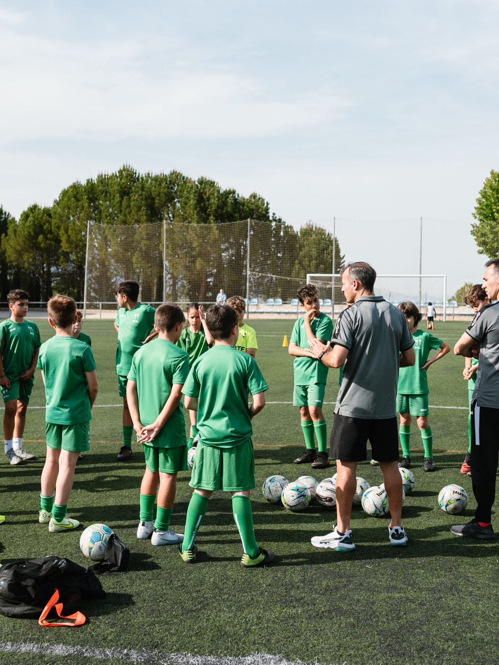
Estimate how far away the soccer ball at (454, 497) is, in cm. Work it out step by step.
Endpoints: (452, 484), (452, 514)
Real span ≈ 26.1 cm
Span in the image = 514 - 484 = 30 px
Focal length ≈ 670 px
Distance from the camera = focal length × real span / span in the image = 670 × 26.1 / 30 = 582.9 cm
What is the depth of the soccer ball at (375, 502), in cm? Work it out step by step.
Endpoints: (375, 486), (375, 517)
Real span ≈ 26.1 cm
Span in the image = 517 - 486 = 31 px
Distance from the camera = focal length × real span / span in the image = 670 × 26.1 / 31 = 564.1 cm
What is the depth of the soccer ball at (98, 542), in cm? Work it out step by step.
Endpoints: (97, 523), (97, 561)
Real span ≈ 25.8 cm
Span in the image = 561 - 523 = 38 px
Distance from the camera = focal length × real span / span in the image = 670 × 25.8 / 38 = 454.9 cm
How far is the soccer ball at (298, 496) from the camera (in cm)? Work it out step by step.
Endpoints: (280, 497), (311, 497)
Real span ≈ 26.9 cm
Span in the image = 311 - 280 = 31 px
Distance from the camera = focal length × real span / span in the image = 670 × 26.9 / 31 = 581.4 cm
